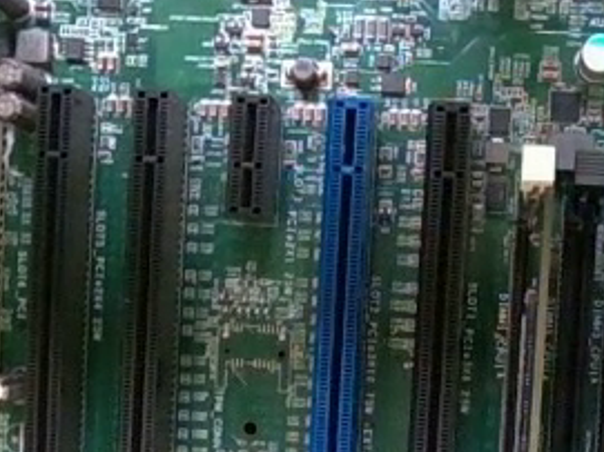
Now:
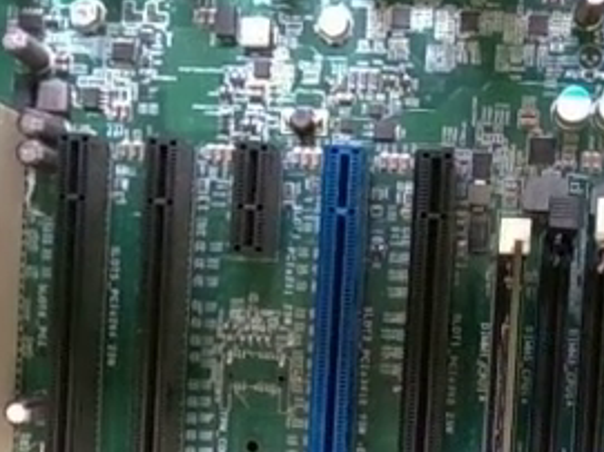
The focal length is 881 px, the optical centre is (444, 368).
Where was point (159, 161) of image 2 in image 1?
[148, 115]
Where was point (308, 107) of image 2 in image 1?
[311, 59]
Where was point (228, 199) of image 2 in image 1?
[224, 158]
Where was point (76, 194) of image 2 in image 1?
[58, 152]
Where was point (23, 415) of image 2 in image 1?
[0, 393]
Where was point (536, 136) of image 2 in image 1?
[558, 90]
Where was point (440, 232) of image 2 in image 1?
[455, 193]
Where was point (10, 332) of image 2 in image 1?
out of view
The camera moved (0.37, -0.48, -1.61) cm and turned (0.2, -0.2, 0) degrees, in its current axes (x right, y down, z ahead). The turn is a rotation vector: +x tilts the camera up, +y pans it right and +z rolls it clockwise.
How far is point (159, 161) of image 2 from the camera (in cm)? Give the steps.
Same point in image 1: (148, 115)
Lens distortion: small
Without the rotation = (148, 115) rotated by (-0.2, 0.2, 0) degrees = (152, 119)
Disparity in y = 119 − 161 = -42 px
Pixels from centre = 119 − 368 = -249 px
Depth = (focal length × move down − pixels from centre × move ahead) ÷ disparity = (881 × (-0.48) − (-249) × (-1.61)) ÷ (-42) = (-422.88 − 400.89) ÷ (-42) = -823.77 ÷ (-42) = 19.6 cm
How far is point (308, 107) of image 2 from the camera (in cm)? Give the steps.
Same point in image 1: (311, 59)
Lens distortion: small
Without the rotation = (311, 59) rotated by (-0.2, 0.2, 0) degrees = (314, 63)
Disparity in y = 63 − 107 = -44 px
Pixels from centre = 63 − 368 = -305 px
Depth = (focal length × move down − pixels from centre × move ahead) ÷ disparity = (881 × (-0.48) − (-305) × (-1.61)) ÷ (-44) = (-422.88 − 491.05) ÷ (-44) = -913.93 ÷ (-44) = 20.8 cm
